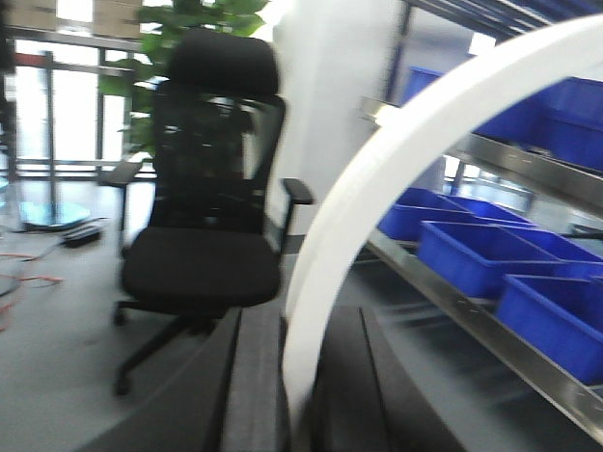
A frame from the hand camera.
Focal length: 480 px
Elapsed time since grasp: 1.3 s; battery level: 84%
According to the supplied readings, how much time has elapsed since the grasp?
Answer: The elapsed time since the grasp is 1.3 s.
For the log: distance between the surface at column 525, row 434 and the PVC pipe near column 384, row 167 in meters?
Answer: 1.83 meters
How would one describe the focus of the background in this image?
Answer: The background is noticeably blurred and out of focus.
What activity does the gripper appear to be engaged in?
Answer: Holding a curved white object.
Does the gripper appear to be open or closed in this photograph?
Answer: It appears to be closed.
